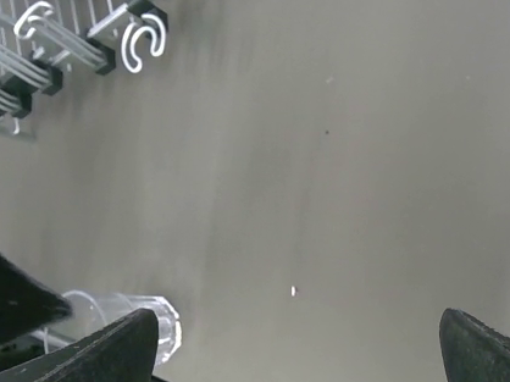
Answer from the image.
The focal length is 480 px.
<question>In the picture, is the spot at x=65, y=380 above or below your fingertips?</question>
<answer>Below</answer>
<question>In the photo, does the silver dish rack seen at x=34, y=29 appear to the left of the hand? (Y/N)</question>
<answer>Y</answer>
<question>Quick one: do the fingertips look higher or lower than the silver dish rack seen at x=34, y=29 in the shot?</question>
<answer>Lower</answer>
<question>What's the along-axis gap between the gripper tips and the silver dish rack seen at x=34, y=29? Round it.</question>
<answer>About 0.32 meters</answer>
